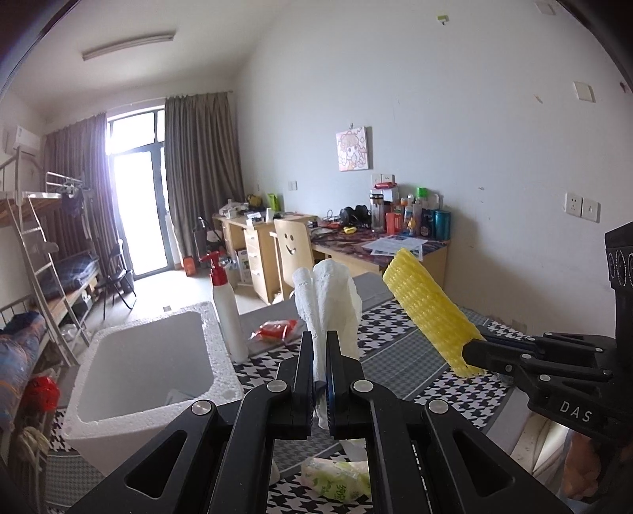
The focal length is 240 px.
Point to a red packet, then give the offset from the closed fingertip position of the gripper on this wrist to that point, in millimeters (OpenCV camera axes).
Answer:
(275, 330), offset (-83, 73, 330)

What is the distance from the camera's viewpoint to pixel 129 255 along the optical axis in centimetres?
286.8

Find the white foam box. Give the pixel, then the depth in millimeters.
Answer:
[146, 372], 232 millimeters

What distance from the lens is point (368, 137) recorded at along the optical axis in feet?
4.504

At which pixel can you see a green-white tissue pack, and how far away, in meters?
[336, 479], 0.181 meters

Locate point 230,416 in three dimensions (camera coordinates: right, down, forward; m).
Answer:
(-0.029, 0.047, 0.068)

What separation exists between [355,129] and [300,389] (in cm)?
170.3

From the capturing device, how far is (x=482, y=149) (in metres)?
0.837

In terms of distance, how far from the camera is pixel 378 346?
42.6 cm

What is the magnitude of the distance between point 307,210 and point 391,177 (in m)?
1.019

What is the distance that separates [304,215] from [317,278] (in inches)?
81.69

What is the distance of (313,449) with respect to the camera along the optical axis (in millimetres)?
243

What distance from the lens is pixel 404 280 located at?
16.7 cm

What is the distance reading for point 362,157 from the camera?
1.457 meters

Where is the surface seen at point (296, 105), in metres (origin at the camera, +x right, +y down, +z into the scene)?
(-0.208, -1.593, 1.871)

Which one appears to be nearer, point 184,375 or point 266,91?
point 184,375

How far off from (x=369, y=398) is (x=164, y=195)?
3.987 metres

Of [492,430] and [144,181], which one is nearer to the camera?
[492,430]

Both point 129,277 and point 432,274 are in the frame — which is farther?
point 129,277

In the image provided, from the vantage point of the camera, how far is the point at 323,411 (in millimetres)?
99

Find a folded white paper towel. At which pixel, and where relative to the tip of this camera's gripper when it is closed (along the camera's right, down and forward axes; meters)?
(330, 303), offset (0.008, -0.019, 0.010)
